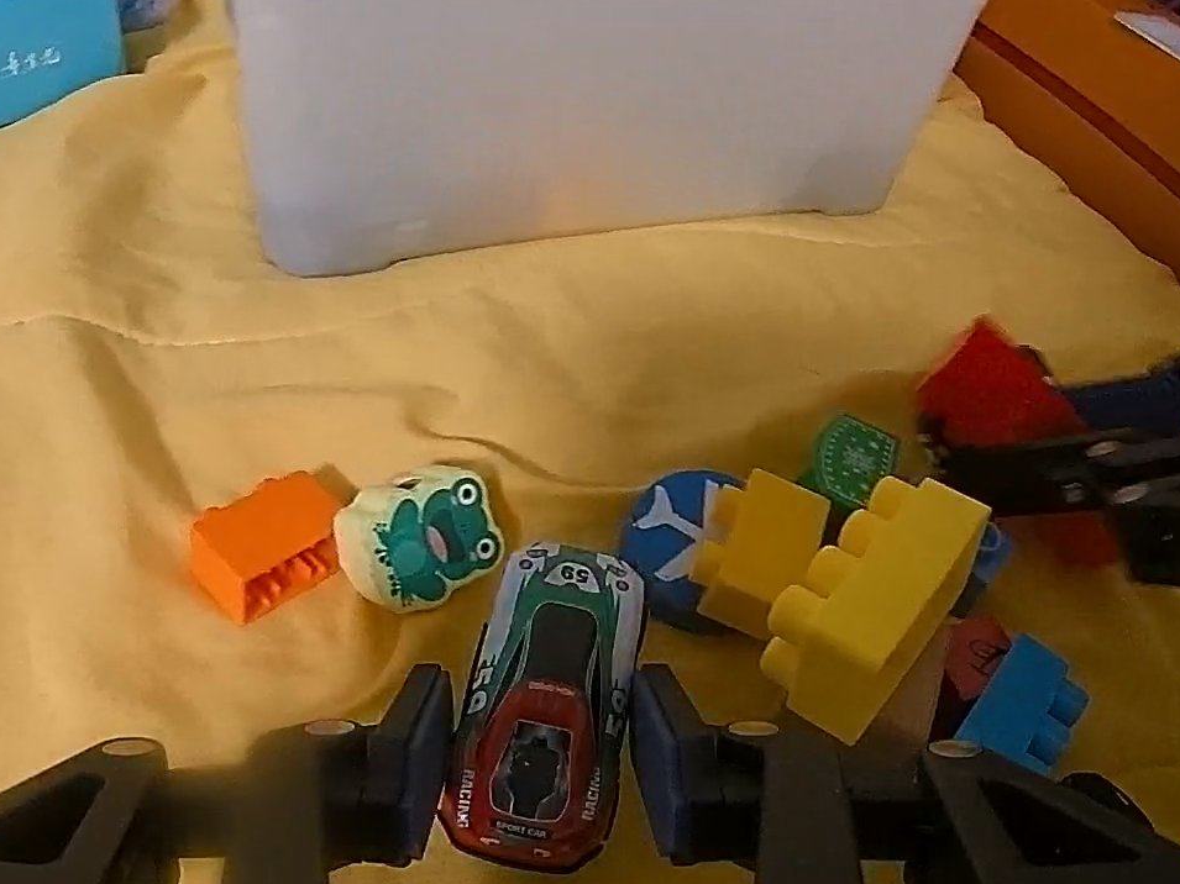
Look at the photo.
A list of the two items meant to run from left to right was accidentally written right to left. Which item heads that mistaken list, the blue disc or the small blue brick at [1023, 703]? The small blue brick
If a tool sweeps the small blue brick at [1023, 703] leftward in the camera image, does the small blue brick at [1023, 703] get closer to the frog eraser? Yes
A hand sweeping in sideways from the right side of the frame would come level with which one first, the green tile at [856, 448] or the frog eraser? The green tile
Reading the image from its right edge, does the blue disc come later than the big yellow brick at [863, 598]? Yes
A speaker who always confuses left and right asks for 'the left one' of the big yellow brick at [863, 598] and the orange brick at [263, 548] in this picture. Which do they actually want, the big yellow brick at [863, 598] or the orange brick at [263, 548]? The big yellow brick
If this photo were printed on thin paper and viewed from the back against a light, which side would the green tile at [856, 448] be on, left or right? Left
